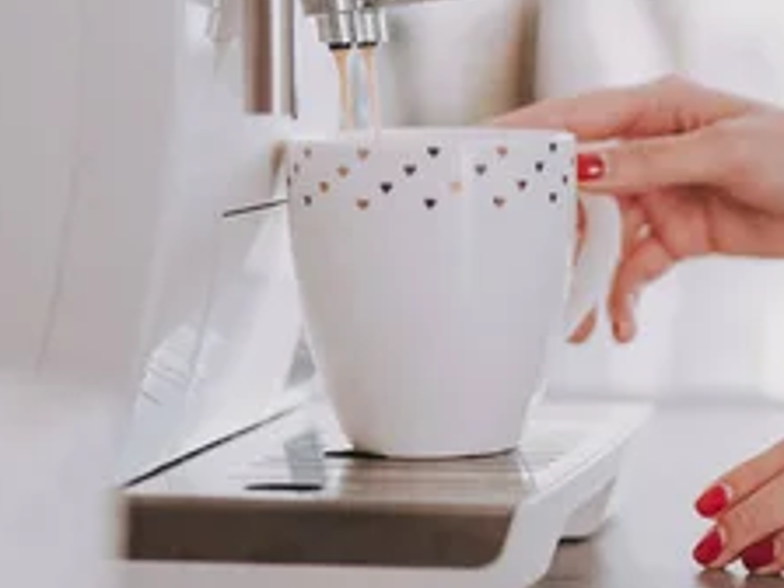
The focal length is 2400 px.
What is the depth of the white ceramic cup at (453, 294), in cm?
89.4
